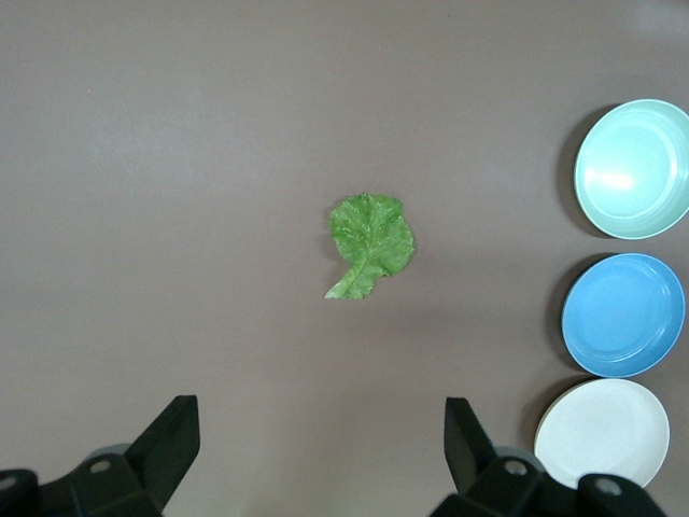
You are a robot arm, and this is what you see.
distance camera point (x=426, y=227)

61.0 centimetres.

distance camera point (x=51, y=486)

10.6 centimetres.

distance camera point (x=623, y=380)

65.6 centimetres.

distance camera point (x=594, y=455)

68.6 centimetres.

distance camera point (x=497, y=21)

57.2 centimetres.

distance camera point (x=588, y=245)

63.5 centimetres.

